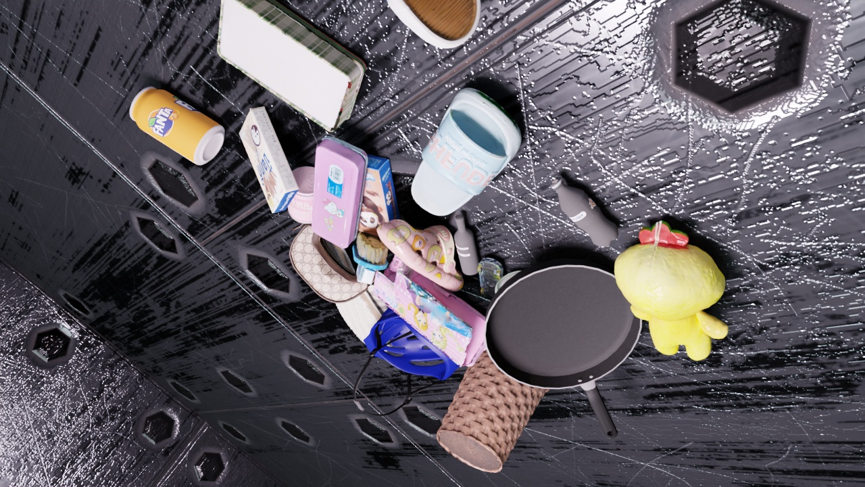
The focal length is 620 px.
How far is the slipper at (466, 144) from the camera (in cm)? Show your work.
Edges: (495, 101), (429, 213)
Real size across the view ≈ 17.1 cm
Size in the image = sqrt((495 - 429)^2 + (213 - 101)^2) = 130 px
Distance from the camera = focal length * real size / size in the image = 620 * 17.1 / 130 = 81.6 cm
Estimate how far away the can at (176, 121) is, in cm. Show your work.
Edges: (134, 97), (219, 151)
Real size across the view ≈ 17.1 cm
Size in the image = sqrt((219 - 134)^2 + (151 - 97)^2) = 101 px
Distance from the camera = focal length * real size / size in the image = 620 * 17.1 / 101 = 105.0 cm
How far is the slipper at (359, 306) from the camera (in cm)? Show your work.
Edges: (325, 245), (376, 323)
Real size across the view ≈ 18.1 cm
Size in the image = sqrt((376 - 325)^2 + (323 - 245)^2) = 93 px
Distance from the camera = focal length * real size / size in the image = 620 * 18.1 / 93 = 120.7 cm
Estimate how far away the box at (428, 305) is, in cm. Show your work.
Edges: (378, 272), (479, 356)
Real size across the view ≈ 21.2 cm
Size in the image = sqrt((479 - 378)^2 + (356 - 272)^2) = 131 px
Distance from the camera = focal length * real size / size in the image = 620 * 21.2 / 131 = 100.3 cm
